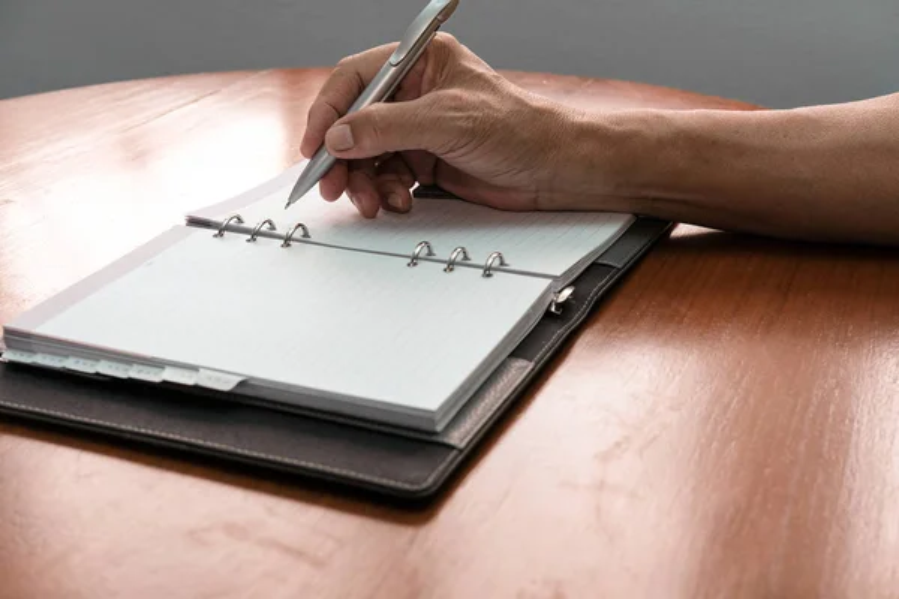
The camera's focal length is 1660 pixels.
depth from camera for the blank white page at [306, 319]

0.735 m

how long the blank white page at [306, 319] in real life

0.210 m

